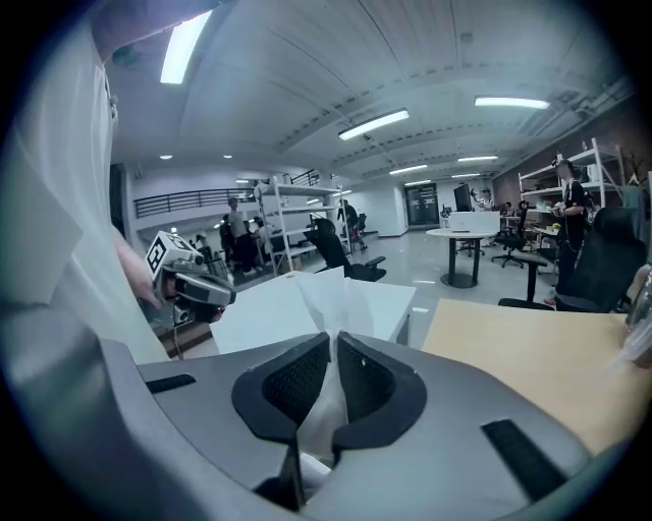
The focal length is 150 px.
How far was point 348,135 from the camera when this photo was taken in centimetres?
217.2

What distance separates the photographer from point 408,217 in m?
5.32

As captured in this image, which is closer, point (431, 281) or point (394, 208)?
point (431, 281)

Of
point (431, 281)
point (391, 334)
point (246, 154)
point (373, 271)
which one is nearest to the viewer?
point (391, 334)

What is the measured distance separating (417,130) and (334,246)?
3522 mm

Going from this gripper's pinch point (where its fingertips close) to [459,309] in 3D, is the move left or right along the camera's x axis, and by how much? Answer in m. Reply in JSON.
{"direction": "right", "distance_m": 0.383}

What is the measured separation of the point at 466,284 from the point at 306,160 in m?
4.39

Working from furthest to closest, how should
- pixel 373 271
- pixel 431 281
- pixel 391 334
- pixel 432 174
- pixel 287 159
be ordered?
pixel 432 174, pixel 287 159, pixel 431 281, pixel 373 271, pixel 391 334

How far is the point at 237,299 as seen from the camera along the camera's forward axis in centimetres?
68.8

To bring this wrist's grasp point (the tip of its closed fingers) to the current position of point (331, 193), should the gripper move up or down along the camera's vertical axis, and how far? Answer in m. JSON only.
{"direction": "up", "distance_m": 1.722}

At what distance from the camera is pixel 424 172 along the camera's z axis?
15.194 feet

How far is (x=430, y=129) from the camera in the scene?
8.023 ft

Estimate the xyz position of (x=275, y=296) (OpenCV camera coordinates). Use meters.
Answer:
(-0.268, 0.177, 0.676)

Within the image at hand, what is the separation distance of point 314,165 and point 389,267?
3.37 m

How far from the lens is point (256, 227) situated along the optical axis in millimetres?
3457

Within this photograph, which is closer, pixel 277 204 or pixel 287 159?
pixel 277 204

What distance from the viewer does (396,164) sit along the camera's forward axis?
4.50 m

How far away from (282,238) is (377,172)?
407.6 cm

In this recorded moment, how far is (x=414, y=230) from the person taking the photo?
5.32 meters

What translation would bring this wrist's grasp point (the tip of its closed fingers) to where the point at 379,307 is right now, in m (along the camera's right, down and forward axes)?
(0.154, 0.105, 0.363)

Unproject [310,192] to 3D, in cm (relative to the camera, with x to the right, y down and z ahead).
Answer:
(-52.2, -147.2, 326.9)

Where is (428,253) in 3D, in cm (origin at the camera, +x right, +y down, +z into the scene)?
(234.3, -11.4, 346.7)

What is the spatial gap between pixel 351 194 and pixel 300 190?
3055 millimetres

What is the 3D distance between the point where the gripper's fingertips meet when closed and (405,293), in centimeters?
50.4

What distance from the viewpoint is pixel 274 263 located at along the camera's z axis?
2948 mm

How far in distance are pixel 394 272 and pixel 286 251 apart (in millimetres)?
2000
